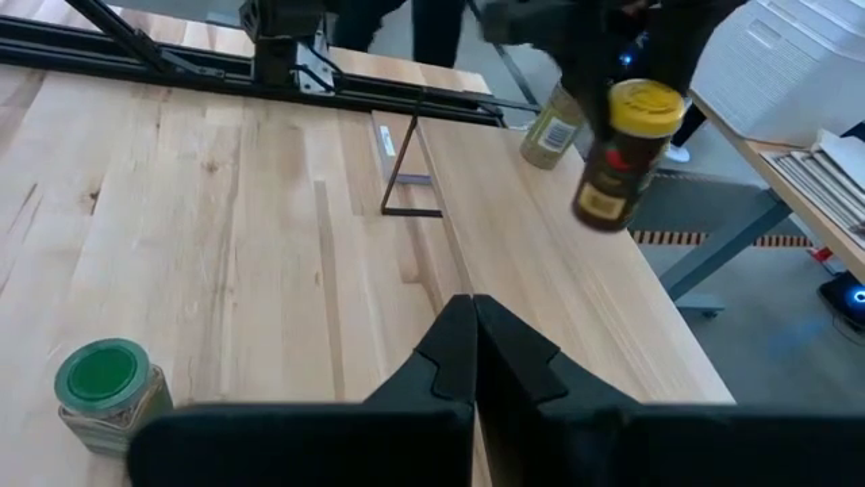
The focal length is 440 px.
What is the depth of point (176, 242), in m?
0.449
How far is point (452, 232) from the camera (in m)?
0.371
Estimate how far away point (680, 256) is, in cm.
215.2
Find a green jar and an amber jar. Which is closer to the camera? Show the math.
Green jar: at (110, 383), depth ≈ 25.5 cm
Amber jar: at (646, 106), depth ≈ 28.5 cm
Comparison: 25.5 < 28.5
Answer: green jar
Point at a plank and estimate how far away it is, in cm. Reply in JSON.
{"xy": [569, 275], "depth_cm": 37.6}
